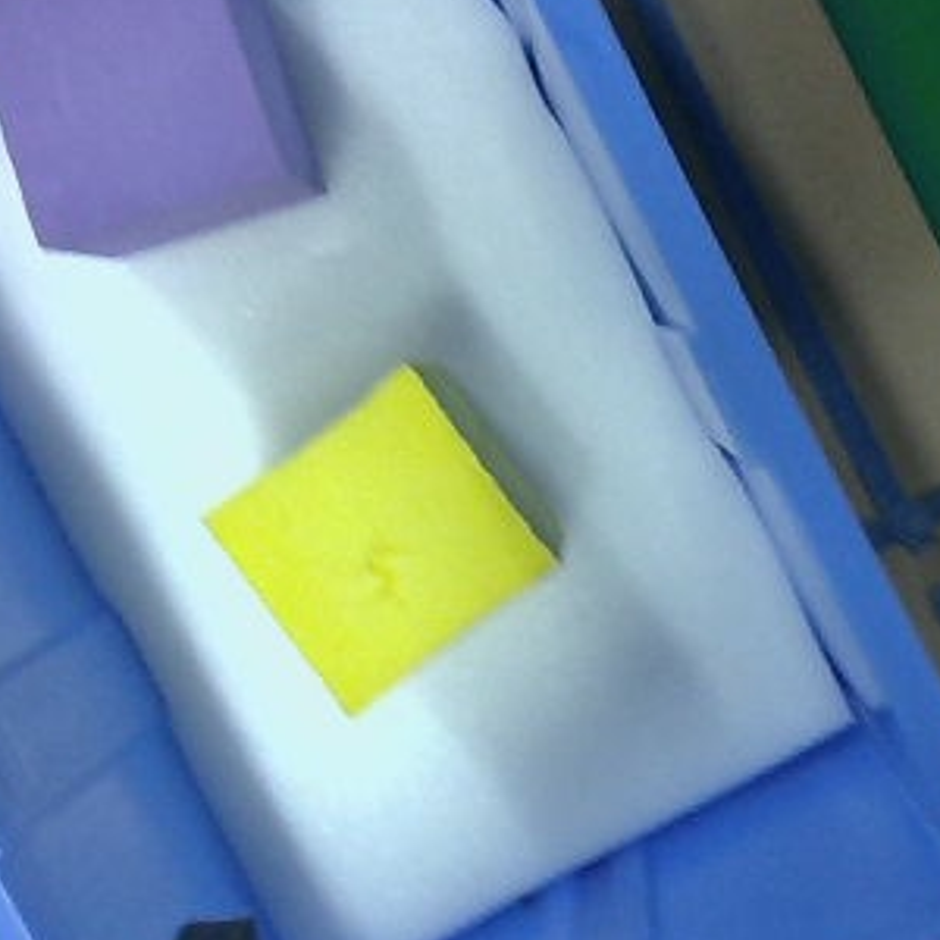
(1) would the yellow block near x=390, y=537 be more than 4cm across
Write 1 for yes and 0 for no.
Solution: 1
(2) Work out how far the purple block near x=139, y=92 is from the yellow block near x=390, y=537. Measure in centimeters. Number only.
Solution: 12.3
